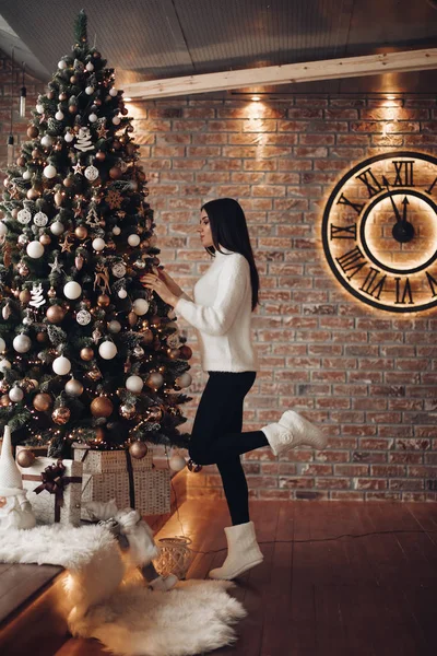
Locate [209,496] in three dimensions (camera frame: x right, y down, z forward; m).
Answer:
(-0.06, 1.03, 4.66)

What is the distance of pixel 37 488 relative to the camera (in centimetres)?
257

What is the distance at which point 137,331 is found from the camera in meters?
2.94

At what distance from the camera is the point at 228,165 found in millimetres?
4742

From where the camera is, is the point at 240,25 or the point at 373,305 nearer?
the point at 240,25

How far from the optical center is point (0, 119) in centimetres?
489

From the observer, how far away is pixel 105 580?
244 centimetres

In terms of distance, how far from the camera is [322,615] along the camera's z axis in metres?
2.55

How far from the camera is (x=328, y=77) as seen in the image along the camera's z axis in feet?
13.4

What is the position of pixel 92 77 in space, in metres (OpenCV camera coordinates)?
(-0.48, -0.96, 2.92)

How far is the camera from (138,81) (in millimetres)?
4449

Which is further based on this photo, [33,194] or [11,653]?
[33,194]

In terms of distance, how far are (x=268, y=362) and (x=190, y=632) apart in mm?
2503

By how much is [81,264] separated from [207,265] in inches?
79.8

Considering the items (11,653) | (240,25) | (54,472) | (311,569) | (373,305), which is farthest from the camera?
(373,305)

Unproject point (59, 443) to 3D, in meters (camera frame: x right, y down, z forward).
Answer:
(-0.58, 0.42, 2.80)

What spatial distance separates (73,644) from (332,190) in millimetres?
3191

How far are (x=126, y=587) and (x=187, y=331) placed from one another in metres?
2.30

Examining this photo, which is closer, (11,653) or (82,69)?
(11,653)

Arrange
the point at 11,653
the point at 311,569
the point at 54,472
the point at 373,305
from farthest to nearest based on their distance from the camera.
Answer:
1. the point at 373,305
2. the point at 311,569
3. the point at 54,472
4. the point at 11,653

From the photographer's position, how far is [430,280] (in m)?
4.62

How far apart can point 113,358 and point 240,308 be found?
528 mm

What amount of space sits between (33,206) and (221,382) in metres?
0.96
